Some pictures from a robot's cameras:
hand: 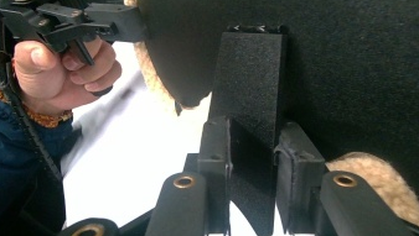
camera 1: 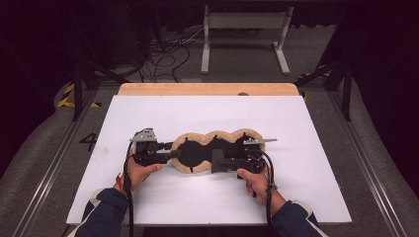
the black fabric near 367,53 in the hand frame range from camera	9.7 centimetres
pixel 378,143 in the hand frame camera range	10.3 centimetres
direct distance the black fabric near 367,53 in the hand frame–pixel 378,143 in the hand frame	3.6 centimetres
